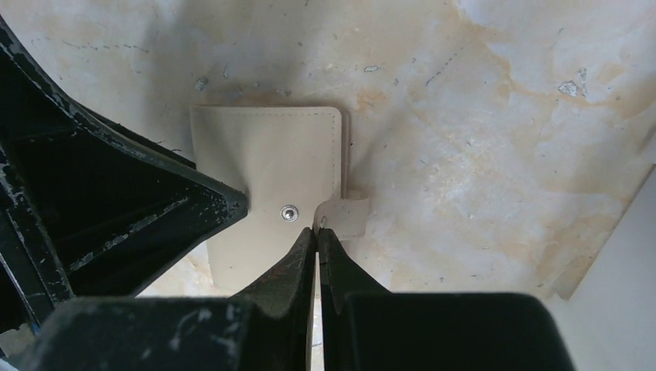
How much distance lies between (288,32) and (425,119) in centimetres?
7.6

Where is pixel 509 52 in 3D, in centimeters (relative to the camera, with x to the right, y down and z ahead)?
(7.8, -5.8, 14.3)

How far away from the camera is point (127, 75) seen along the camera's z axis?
0.17 m

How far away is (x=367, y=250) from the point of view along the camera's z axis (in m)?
0.19

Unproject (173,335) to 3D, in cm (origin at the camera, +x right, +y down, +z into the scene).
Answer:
(-1.4, 1.4, 3.1)

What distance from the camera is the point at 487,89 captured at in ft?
0.49

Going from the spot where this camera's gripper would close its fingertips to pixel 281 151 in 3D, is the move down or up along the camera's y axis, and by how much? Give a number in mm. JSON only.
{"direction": "up", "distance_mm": 38}

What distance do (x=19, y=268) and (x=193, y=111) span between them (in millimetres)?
96

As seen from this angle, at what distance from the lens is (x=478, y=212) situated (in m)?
0.17

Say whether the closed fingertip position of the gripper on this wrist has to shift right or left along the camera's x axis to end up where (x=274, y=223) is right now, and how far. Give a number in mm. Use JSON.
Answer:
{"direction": "left", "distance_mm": 24}

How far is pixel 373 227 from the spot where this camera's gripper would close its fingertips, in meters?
0.04

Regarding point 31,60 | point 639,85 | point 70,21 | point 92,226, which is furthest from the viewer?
point 70,21

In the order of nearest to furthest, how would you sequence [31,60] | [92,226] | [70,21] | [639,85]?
1. [31,60]
2. [92,226]
3. [639,85]
4. [70,21]

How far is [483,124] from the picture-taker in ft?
0.51

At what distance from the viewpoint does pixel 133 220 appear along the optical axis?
120 millimetres

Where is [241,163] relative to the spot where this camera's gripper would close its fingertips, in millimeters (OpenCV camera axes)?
(-38, -32, 14)

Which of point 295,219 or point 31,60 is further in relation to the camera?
point 295,219

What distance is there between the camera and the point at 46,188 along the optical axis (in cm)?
9.6

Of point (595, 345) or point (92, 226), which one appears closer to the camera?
point (92, 226)

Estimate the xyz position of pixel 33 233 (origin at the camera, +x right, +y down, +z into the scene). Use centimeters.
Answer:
(-7.7, 1.2, 8.7)

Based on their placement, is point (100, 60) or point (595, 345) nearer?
point (595, 345)

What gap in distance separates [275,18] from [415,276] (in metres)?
0.15

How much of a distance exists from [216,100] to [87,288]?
0.10 meters

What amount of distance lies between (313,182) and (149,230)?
0.07 m

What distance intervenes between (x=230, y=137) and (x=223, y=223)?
41 mm

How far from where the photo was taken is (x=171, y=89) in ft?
0.57

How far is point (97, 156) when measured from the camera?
10.4cm
